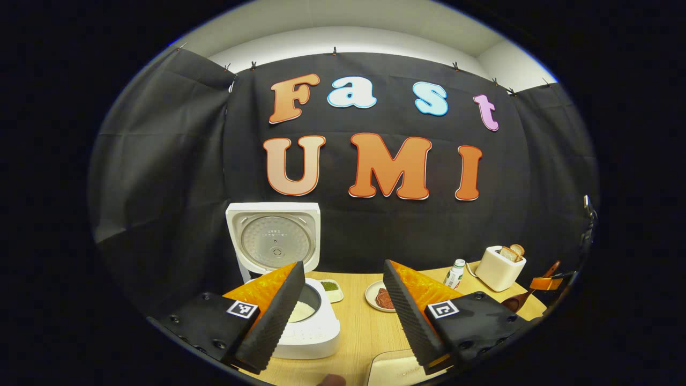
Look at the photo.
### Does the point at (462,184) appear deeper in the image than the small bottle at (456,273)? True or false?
True.

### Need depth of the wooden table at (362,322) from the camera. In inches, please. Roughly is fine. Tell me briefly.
The wooden table at (362,322) sits 16 in from the camera.

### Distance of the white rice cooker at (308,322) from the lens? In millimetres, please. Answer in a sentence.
Seen from the camera, the white rice cooker at (308,322) lies at a depth of 262 mm.

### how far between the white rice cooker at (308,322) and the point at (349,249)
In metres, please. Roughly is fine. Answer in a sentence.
The 3D distance between the white rice cooker at (308,322) and the point at (349,249) comes to 0.53 m.

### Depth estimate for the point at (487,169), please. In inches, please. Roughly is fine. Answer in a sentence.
The point at (487,169) lies at roughly 25 in from the camera.

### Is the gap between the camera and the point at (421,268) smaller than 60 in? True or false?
True.

